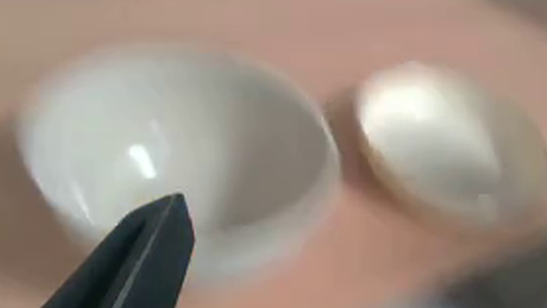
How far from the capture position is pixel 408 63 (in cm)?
52.5

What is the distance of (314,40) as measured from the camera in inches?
20.84

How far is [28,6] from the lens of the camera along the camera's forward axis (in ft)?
1.589

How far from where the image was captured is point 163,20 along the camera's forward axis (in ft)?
1.653

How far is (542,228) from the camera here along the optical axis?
0.416 m

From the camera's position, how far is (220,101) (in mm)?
396

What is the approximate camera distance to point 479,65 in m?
0.546

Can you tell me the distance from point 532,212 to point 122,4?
1.086ft

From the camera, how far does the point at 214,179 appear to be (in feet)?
1.287

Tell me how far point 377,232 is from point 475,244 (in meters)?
0.067

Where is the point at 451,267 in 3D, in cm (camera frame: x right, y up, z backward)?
(11.1, -7.0, -38.5)

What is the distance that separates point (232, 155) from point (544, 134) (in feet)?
0.848

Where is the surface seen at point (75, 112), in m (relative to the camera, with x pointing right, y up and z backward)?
(-0.100, 0.020, -0.357)

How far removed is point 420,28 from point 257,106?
0.797 feet

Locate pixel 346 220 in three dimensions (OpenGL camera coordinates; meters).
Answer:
(0.045, -0.041, -0.396)

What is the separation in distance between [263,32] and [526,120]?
214 mm

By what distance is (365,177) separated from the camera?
42.3 centimetres

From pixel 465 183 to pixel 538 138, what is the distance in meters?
0.079
